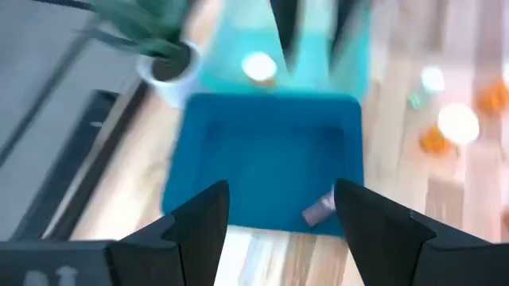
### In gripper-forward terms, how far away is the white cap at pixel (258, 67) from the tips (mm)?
Looks like 319 mm.

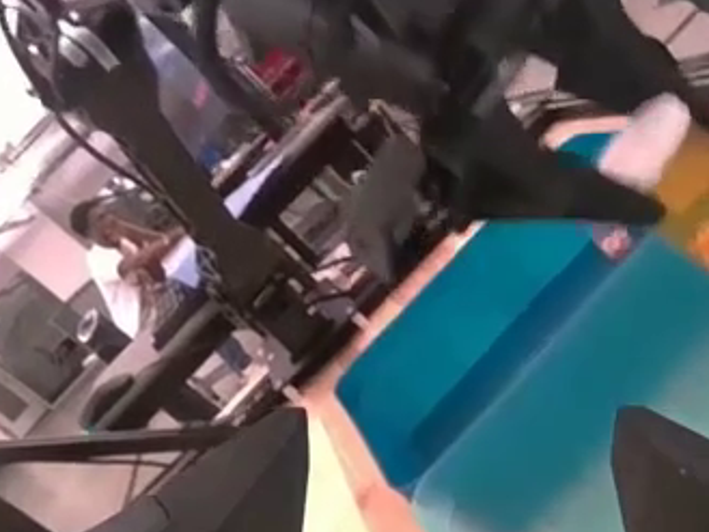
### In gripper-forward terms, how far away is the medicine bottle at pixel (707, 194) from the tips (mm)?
Looks like 165 mm.

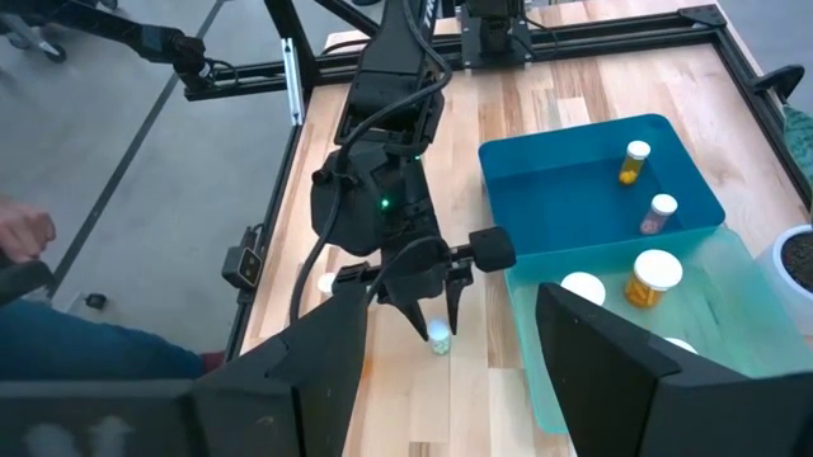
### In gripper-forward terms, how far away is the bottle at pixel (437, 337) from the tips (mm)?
Looks like 282 mm.

